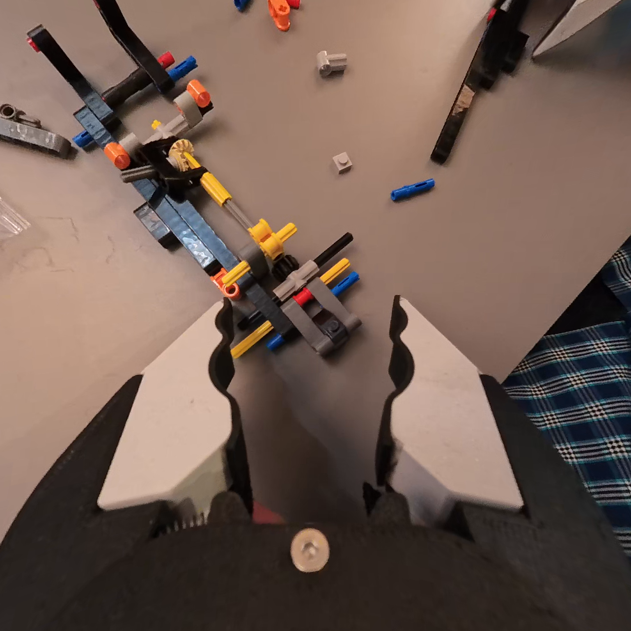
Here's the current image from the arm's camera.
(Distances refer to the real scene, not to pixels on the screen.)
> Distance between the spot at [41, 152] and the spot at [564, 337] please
31.8 cm
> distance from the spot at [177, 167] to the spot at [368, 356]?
12.9 cm
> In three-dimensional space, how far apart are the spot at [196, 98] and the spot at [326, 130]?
6.6 cm
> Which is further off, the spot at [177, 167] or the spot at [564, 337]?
The spot at [564, 337]
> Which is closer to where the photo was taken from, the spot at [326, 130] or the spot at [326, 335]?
The spot at [326, 335]
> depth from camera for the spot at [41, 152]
15.7 cm
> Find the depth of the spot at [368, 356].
15.8 cm
